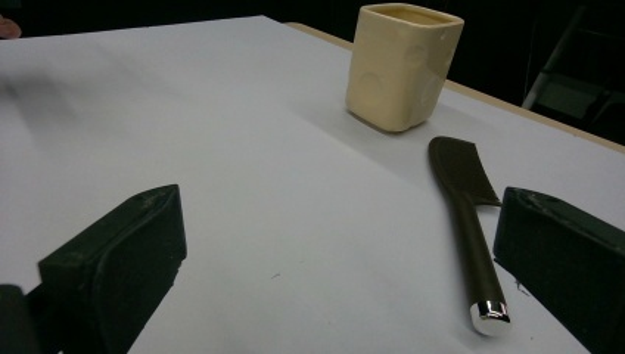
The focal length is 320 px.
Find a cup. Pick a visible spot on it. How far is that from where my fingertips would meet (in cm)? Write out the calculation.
Where the fingertips would meet: at (337, 195), depth ≈ 11.2 cm
Cup: at (407, 37), depth ≈ 27.3 cm
Forward = object depth - fingertip depth = 27.3 - 11.2 = 16.1 cm
Right of the fingertips ≈ 7.3 cm
Down from the fingertips ≈ -12.5 cm
Distance = √(forward² + right² + down²) = √(16.1² + 7.3² + (-12.5)²) = 21.7 cm
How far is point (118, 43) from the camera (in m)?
0.477
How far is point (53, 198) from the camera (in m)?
0.227
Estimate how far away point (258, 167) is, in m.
0.276
